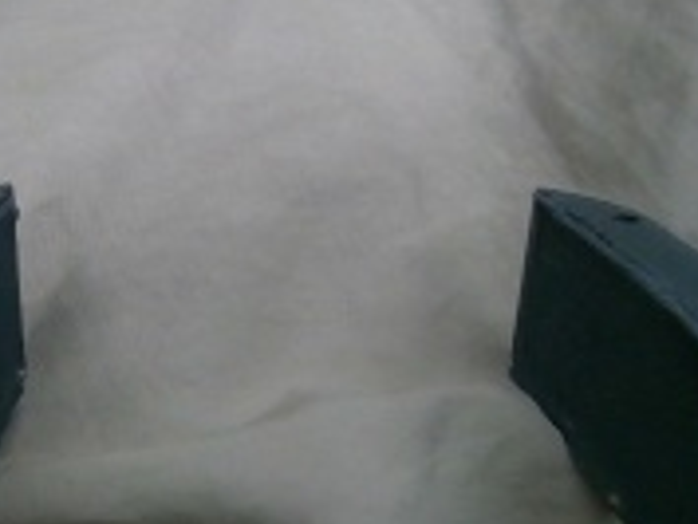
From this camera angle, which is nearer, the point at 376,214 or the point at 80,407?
the point at 80,407

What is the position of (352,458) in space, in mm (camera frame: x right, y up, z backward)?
(0, -21, -93)

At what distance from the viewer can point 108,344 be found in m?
0.094

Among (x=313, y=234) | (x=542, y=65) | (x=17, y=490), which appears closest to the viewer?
(x=17, y=490)

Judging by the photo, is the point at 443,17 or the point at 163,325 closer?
the point at 163,325

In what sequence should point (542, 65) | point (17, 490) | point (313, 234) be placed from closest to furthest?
point (17, 490)
point (313, 234)
point (542, 65)

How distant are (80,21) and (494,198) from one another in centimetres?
6.3

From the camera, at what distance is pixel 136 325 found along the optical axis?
96mm

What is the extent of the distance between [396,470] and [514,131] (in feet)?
0.179

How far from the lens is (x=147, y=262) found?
0.322ft

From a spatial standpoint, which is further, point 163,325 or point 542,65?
point 542,65

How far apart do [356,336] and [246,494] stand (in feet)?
0.076

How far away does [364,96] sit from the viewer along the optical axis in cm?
12.2

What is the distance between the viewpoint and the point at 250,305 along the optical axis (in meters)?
0.100

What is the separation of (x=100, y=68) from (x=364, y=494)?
0.065 m

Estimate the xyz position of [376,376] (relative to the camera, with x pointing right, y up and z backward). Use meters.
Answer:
(0.003, -0.013, -0.100)

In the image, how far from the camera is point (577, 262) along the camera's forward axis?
0.092 metres

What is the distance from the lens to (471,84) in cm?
12.9

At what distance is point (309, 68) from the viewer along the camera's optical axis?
4.82 inches

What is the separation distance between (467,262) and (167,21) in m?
0.055

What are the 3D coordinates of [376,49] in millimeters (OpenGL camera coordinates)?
(4, 32, -128)

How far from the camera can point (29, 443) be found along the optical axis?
8.7 centimetres
